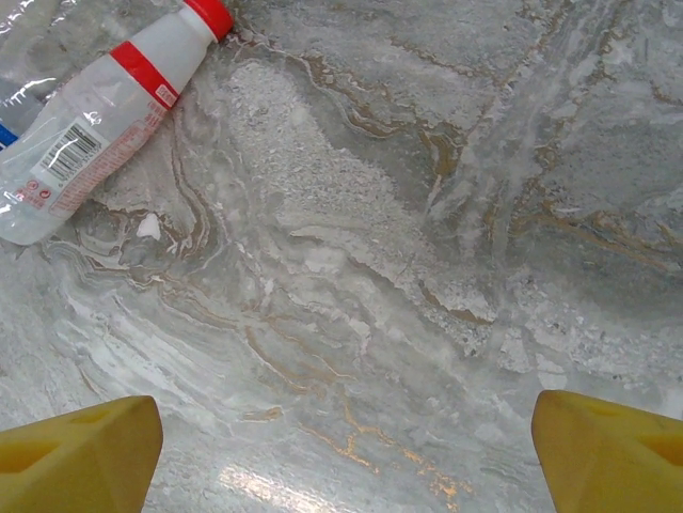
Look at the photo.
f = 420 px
| the spot at 379,404 depth value | 20.9 centimetres. |
| estimated depth of the spot at 385,87 | 23.9 centimetres. |
| the spot at 45,229 camera range | 27.4 centimetres. |
| depth excess of the spot at 138,180 over the spot at 322,89 | 4.1 centimetres. |
| the spot at 43,477 camera depth | 6.0 centimetres. |
